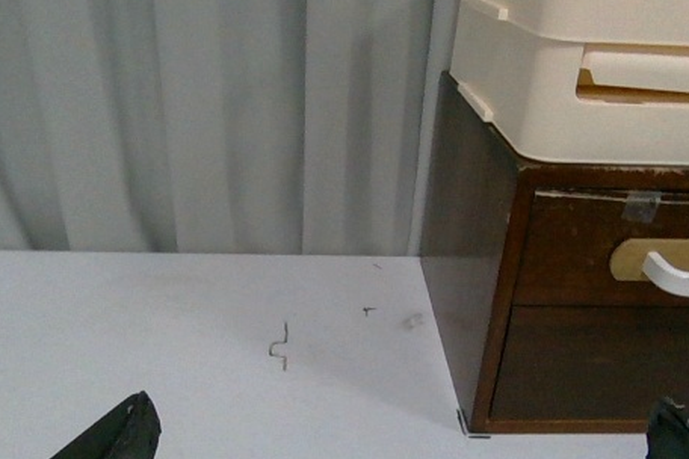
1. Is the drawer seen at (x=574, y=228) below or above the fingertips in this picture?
Above
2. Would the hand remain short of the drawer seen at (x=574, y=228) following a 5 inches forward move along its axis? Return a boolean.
True
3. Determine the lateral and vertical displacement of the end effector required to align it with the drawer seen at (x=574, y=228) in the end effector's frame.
Right: 13.7 centimeters, then down: 8.9 centimeters
